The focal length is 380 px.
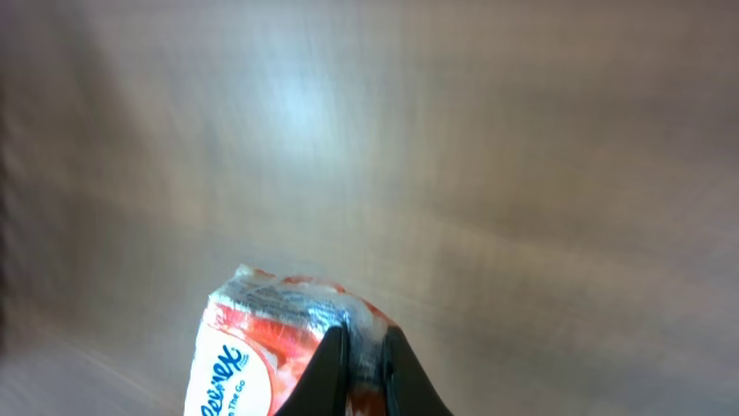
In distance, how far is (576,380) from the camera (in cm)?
17.5

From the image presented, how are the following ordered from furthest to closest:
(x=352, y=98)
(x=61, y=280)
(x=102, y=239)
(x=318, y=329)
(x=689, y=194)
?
(x=61, y=280), (x=102, y=239), (x=352, y=98), (x=689, y=194), (x=318, y=329)

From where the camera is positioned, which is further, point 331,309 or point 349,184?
point 349,184

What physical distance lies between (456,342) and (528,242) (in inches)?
2.52

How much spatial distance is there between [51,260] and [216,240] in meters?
0.188

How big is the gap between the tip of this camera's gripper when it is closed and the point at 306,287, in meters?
0.026

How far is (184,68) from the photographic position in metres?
0.247

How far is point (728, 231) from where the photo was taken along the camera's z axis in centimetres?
15.0

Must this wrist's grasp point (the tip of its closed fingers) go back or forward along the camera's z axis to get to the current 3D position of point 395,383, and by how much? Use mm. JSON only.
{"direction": "back", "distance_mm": 29}

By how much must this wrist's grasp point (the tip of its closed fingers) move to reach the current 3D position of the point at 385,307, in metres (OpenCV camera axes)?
(0.011, 0.021, 0.114)

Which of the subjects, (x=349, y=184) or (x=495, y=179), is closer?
(x=495, y=179)

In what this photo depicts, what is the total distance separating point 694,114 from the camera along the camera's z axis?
0.150m

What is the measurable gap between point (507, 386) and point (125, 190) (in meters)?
0.287

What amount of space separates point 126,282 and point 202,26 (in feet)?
0.649

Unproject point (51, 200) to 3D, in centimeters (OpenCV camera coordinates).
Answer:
(-26.6, -0.5, 31.4)

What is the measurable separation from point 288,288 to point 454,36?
0.145 metres

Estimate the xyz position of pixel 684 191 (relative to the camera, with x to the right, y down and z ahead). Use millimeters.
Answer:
(132, -6, 154)

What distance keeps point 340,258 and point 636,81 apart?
0.539 feet

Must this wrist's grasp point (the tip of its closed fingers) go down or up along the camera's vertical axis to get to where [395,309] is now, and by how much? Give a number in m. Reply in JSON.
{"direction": "down", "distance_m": 0.022}

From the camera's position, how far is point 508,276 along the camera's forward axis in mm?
183

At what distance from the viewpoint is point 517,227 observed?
179mm

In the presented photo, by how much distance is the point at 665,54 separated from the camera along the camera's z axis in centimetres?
15.2

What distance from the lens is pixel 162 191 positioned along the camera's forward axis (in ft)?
0.866

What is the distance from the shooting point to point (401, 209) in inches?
7.87

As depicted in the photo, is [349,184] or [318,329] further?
[349,184]

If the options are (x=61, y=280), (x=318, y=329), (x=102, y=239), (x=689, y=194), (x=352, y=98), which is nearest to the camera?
(x=318, y=329)

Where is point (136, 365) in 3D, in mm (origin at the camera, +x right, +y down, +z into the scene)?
(-179, 124, 290)
